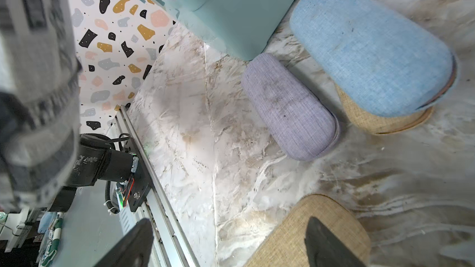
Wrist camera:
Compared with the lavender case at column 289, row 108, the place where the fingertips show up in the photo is lower.
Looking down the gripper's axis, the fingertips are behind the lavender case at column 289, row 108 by 125mm.
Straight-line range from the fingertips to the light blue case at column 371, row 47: 156mm.
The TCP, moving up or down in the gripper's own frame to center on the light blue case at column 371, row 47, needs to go 71mm up.
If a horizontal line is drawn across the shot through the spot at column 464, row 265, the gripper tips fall above it.
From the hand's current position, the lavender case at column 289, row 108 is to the right.
